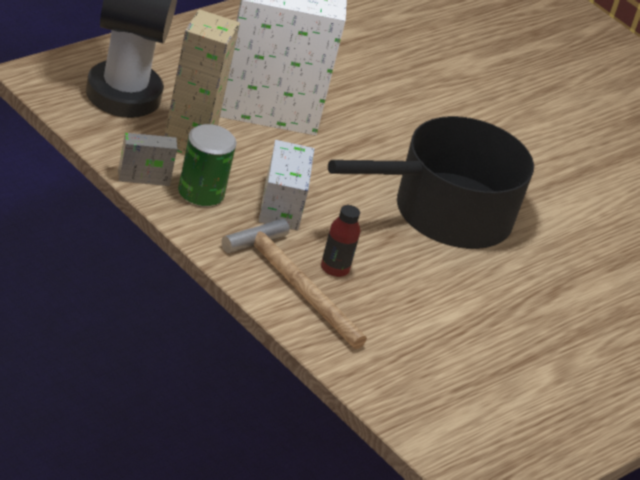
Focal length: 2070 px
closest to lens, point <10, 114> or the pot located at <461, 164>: the pot located at <461, 164>
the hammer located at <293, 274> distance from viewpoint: 3.07 meters
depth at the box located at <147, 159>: 3.18 meters
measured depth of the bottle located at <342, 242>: 3.09 meters
